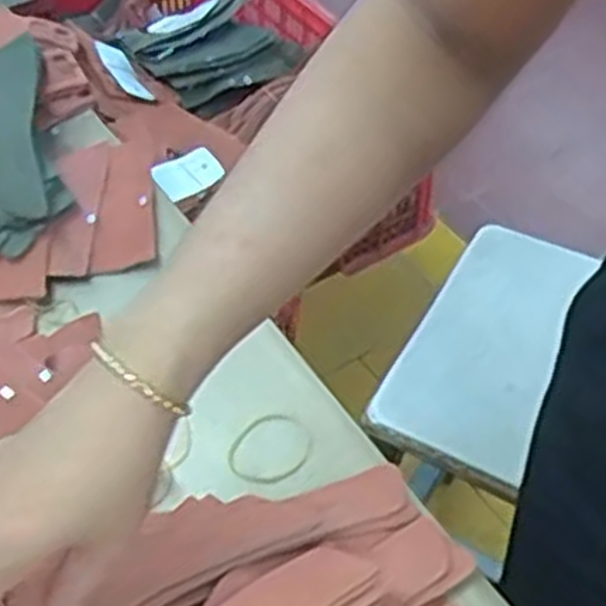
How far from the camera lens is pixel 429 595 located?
509 mm

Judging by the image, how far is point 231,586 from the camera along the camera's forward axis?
456mm

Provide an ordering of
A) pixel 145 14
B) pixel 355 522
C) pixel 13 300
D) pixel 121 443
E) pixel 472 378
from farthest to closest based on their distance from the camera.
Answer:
pixel 145 14
pixel 472 378
pixel 13 300
pixel 355 522
pixel 121 443

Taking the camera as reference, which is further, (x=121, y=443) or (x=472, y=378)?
(x=472, y=378)

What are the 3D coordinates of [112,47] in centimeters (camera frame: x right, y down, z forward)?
(-23.4, -31.2, 113.9)

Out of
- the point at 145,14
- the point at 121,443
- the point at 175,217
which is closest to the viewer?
the point at 121,443

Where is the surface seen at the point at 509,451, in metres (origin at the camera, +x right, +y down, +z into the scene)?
(0.172, 0.122, 0.841)

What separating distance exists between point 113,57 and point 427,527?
770mm

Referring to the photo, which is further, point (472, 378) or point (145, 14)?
point (145, 14)

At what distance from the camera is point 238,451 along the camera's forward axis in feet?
1.894

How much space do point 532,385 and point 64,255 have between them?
0.439 meters

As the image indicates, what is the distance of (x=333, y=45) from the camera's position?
41.5cm

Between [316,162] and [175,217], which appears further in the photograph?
[175,217]

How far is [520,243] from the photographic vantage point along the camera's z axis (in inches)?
38.20

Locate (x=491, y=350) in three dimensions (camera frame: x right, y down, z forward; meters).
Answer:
(0.170, 0.040, 0.897)

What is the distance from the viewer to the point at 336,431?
57.8 centimetres

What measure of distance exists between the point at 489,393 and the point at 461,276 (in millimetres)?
127

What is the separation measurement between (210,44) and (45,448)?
848 mm

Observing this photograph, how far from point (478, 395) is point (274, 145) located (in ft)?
1.678

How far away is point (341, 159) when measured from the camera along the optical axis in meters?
0.404

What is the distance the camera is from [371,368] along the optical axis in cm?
144.2

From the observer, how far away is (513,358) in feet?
2.929

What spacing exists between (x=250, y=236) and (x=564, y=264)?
61.6 cm
